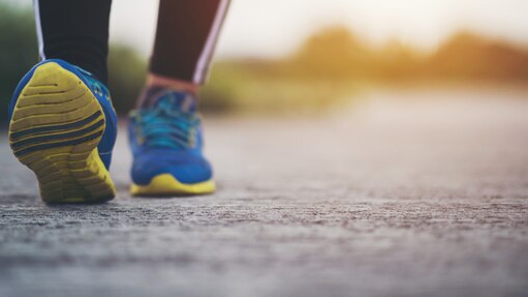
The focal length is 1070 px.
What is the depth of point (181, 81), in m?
1.424
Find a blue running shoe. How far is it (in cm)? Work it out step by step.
Pixel: (64, 132)
Edges: (44, 60), (84, 202)
Apparent span = sqrt((84 - 44)^2 + (202 - 60)^2) = 148 px
Real span: about 16.0 cm
Distance = focal length * real span / apparent span = 1070 * 16.0 / 148 = 115.7 cm
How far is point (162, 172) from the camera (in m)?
1.324
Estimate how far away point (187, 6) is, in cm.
142.5
